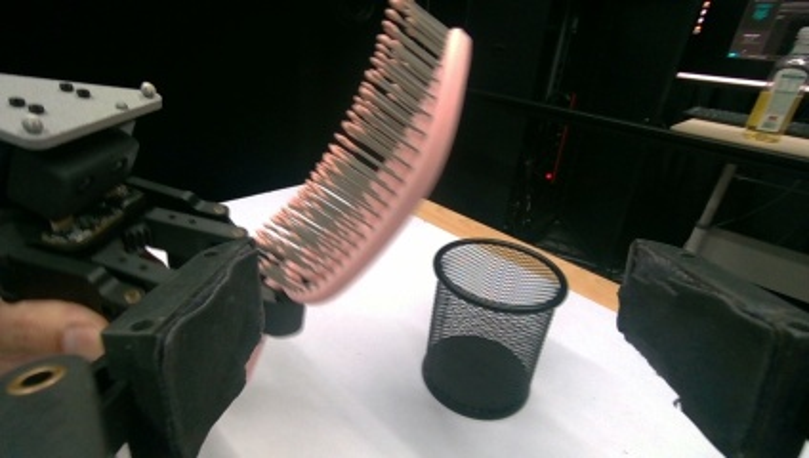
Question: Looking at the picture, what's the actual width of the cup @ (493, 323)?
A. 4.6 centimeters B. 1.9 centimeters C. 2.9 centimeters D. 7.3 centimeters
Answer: D.

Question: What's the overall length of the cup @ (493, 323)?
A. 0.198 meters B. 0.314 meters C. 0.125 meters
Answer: C.

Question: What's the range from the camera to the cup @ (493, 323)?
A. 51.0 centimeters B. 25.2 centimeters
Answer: B.

